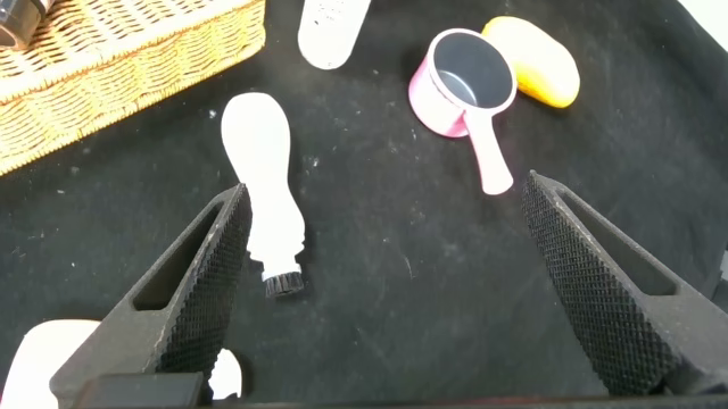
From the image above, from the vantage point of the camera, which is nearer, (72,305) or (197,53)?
(72,305)

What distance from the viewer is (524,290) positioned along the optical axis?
321 millimetres

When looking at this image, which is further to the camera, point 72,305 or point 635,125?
point 635,125

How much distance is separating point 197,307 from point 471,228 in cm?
28.2

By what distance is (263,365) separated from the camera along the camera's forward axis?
0.804 ft

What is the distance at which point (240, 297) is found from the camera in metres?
0.256

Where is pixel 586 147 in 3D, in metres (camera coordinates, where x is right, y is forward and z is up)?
(0.256, 0.407, 0.062)

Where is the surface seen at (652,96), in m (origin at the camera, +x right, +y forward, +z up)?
(0.384, 0.473, 0.139)

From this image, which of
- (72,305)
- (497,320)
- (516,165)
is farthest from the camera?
(516,165)

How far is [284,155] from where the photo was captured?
27.4 cm

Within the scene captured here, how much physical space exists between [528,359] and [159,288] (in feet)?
1.009

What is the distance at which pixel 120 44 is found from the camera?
0.225 metres

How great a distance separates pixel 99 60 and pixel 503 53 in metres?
0.315

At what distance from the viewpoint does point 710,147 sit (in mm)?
472

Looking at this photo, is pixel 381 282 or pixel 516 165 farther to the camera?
pixel 516 165

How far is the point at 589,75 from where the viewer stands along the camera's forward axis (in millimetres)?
451

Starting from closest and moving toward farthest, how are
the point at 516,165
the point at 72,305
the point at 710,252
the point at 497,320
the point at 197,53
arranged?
1. the point at 72,305
2. the point at 197,53
3. the point at 497,320
4. the point at 516,165
5. the point at 710,252

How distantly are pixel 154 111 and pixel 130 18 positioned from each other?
0.252 feet

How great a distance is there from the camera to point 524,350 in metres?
0.301

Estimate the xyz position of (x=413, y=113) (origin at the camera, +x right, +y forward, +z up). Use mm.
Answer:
(54, 352, 86)

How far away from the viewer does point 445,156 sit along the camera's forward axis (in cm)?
34.6

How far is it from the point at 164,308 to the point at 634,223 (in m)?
0.458

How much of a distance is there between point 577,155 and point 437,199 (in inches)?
7.51
